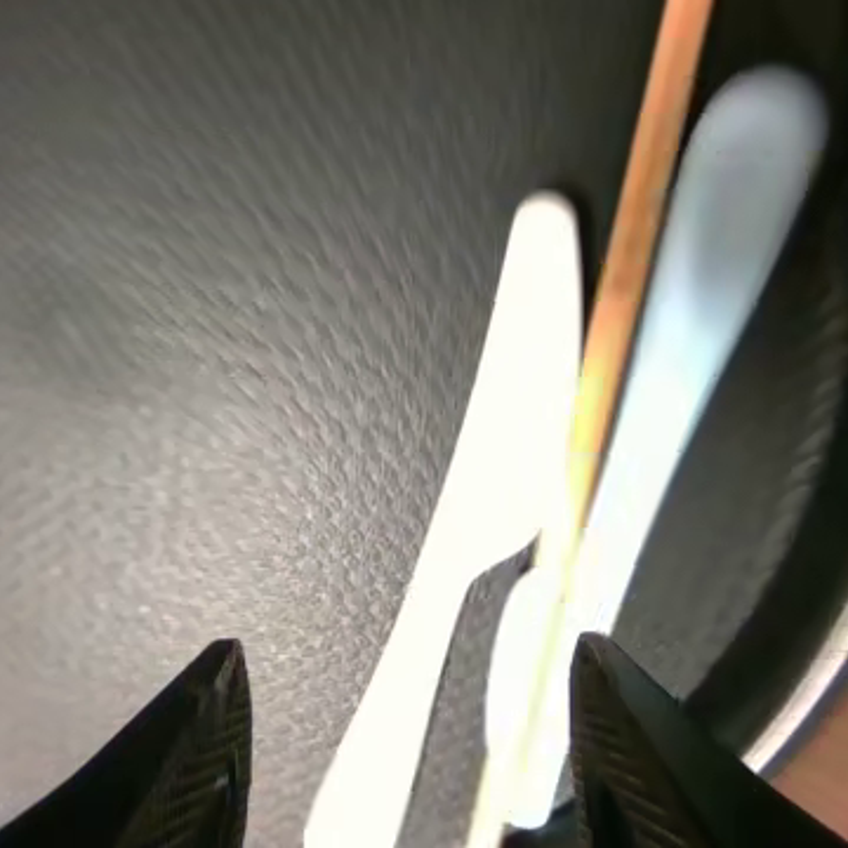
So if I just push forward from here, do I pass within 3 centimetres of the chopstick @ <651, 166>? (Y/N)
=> N
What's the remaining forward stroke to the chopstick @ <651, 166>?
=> Approx. 9 centimetres.
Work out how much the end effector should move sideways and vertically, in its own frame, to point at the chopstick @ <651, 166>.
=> 5 centimetres right, 5 centimetres up.
